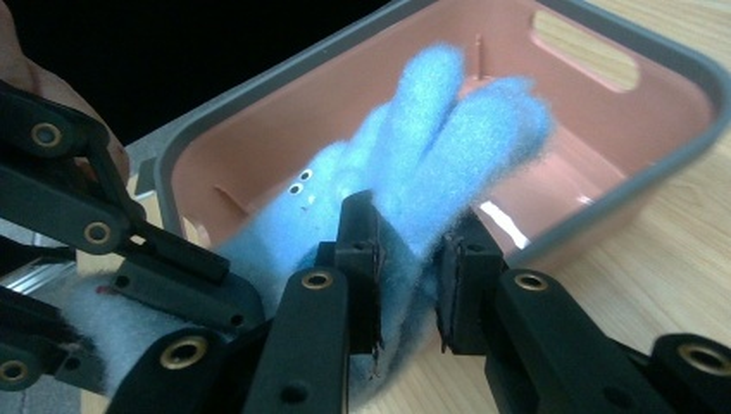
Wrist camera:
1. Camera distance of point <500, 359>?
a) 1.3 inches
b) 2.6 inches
b
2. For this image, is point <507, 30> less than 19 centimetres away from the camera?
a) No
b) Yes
a
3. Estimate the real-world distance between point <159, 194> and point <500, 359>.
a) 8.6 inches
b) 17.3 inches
a
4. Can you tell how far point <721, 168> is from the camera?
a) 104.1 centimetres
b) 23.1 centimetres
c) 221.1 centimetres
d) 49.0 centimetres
b
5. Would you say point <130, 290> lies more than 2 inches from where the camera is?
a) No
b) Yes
b
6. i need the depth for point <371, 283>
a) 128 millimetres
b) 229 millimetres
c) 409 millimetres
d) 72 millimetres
d
